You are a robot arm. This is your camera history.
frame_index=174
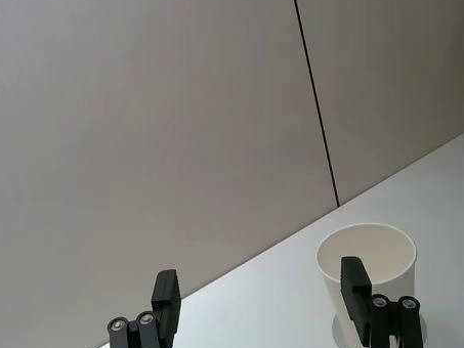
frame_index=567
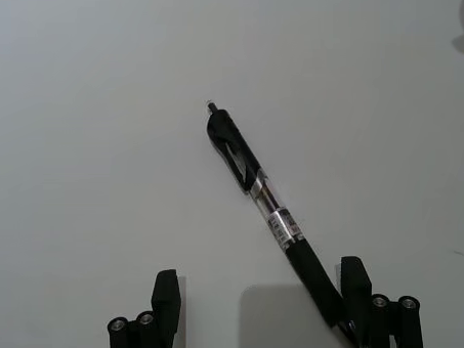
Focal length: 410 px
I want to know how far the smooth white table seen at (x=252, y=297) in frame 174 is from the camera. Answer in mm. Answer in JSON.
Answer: {"estimate_mm": 511}
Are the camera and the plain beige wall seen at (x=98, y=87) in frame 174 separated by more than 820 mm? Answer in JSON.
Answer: {"estimate": false}
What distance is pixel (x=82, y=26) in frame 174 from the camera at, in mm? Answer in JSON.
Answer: {"estimate_mm": 410}
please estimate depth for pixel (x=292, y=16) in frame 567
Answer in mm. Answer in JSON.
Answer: {"estimate_mm": 257}
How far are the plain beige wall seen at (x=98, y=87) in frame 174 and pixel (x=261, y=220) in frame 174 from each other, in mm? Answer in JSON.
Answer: {"estimate_mm": 282}
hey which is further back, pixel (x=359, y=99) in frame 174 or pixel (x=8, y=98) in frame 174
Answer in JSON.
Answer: {"estimate": "pixel (x=359, y=99) in frame 174"}
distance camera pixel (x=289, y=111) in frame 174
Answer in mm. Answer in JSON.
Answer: {"estimate_mm": 550}
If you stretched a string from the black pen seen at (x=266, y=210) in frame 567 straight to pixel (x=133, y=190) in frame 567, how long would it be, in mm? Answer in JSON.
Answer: {"estimate_mm": 70}
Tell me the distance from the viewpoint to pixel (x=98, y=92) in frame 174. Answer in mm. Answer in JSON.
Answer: {"estimate_mm": 434}
